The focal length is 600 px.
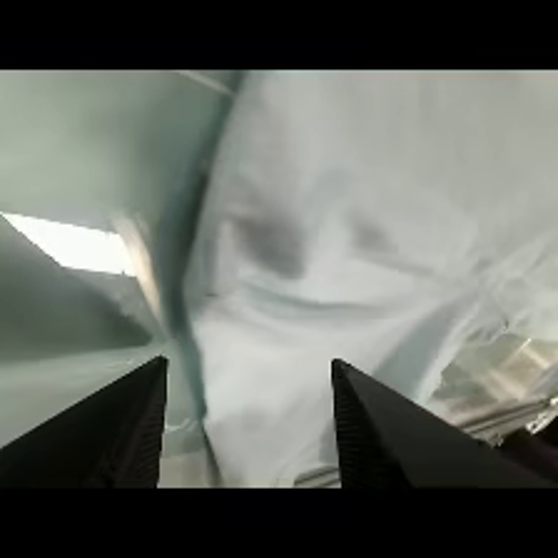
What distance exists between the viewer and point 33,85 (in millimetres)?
106

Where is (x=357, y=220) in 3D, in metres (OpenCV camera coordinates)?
(0.032, -0.023, 0.198)

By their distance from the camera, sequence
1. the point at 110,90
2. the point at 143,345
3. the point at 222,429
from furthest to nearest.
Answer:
the point at 222,429, the point at 143,345, the point at 110,90

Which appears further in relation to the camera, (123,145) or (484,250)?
(484,250)

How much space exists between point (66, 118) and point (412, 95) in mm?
102

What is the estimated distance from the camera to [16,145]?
0.112 meters

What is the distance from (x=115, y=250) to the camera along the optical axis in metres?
0.143

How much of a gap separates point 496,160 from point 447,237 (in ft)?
0.120

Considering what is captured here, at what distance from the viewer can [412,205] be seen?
0.700 feet

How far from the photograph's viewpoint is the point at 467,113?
0.647 ft

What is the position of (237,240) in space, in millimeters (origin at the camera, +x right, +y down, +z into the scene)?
(-6, -13, 167)

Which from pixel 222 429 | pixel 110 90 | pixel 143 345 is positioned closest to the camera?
pixel 110 90

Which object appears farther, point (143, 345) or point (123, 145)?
point (143, 345)

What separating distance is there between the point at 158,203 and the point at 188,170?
1.0 centimetres

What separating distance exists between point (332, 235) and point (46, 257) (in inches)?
3.69

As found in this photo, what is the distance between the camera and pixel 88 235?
0.135m

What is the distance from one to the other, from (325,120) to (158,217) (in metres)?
0.051

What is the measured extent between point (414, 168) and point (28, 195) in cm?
12.7

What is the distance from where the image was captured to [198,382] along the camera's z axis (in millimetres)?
208

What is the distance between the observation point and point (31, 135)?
0.368 ft

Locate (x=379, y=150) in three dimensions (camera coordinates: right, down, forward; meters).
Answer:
(0.036, -0.041, 0.180)

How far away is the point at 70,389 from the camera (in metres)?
0.168

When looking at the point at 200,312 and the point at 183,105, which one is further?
the point at 200,312
